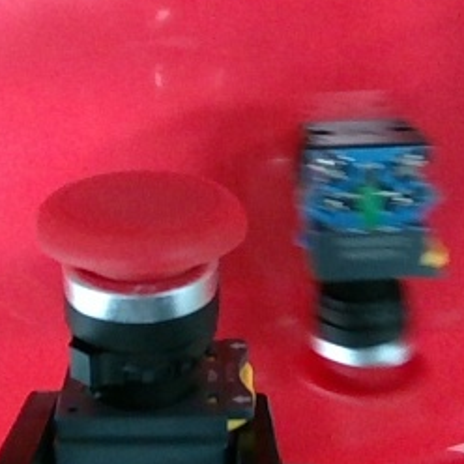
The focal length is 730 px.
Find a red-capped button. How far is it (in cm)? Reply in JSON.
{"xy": [133, 225], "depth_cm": 12.6}
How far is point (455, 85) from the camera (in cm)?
21.3
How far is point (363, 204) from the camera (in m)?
0.192
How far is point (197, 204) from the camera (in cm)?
13.4
